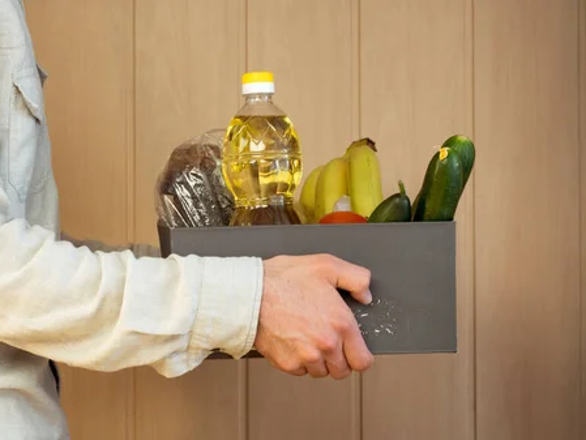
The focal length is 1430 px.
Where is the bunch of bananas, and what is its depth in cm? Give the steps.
Location: (345, 183)
Endpoints: (302, 210), (379, 161)
Apparent size = √((379 - 302)² + (210 - 161)²) = 91 px
Actual size ≈ 10.1 cm
Distance from the camera = focal length × actual size / apparent size = 1430 × 10.1 / 91 = 158.7 cm
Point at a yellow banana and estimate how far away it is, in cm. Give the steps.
Location: (364, 176)
Endpoints: (362, 139), (367, 216)
Apparent size = √((367 - 362)² + (216 - 139)²) = 77 px
Actual size ≈ 8.4 cm
Distance from the camera = focal length × actual size / apparent size = 1430 × 8.4 / 77 = 156.0 cm
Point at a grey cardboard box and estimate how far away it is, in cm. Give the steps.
Location: (372, 248)
Endpoints: (161, 225), (453, 298)
Apparent size = √((453 - 161)² + (298 - 225)²) = 301 px
Actual size ≈ 30.0 cm
Distance from the camera = focal length × actual size / apparent size = 1430 × 30.0 / 301 = 142.5 cm
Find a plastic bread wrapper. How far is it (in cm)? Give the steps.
Location: (195, 184)
Endpoints: (187, 226), (205, 132)
Apparent size = √((205 - 187)² + (226 - 132)²) = 96 px
Actual size ≈ 10.5 cm
Distance from the camera = focal length × actual size / apparent size = 1430 × 10.5 / 96 = 156.4 cm
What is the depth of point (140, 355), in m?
1.353
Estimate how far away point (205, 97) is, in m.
2.066
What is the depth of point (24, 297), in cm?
133.9
